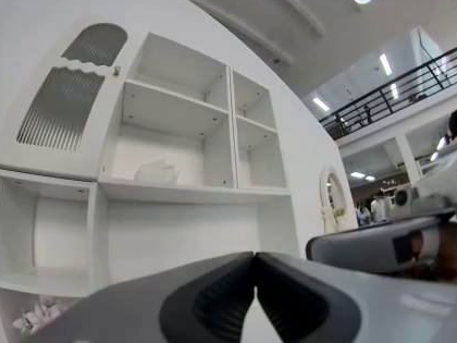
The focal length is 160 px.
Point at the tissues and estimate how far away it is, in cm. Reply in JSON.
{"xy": [158, 173], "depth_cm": 40.5}
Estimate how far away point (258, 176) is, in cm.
88.8
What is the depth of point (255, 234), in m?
0.821
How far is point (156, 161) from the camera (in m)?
0.630
